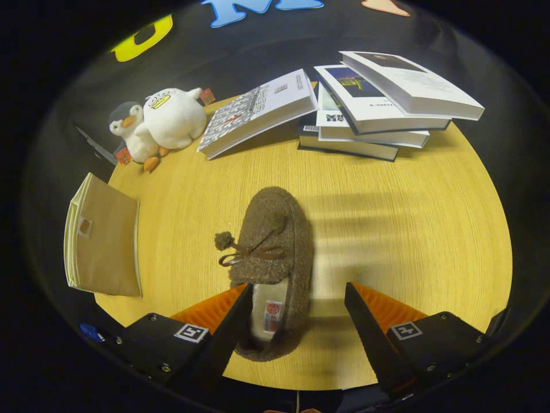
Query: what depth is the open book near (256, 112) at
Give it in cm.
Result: 28.1 centimeters
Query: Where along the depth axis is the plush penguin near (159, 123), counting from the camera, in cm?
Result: 34.2 centimeters
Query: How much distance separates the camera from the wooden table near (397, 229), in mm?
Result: 214 millimeters
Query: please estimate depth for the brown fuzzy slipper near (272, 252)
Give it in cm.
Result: 17.8 centimeters
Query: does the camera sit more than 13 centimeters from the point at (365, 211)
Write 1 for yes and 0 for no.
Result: 1
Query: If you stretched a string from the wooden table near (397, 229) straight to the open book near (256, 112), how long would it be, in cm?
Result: 30.2 centimeters
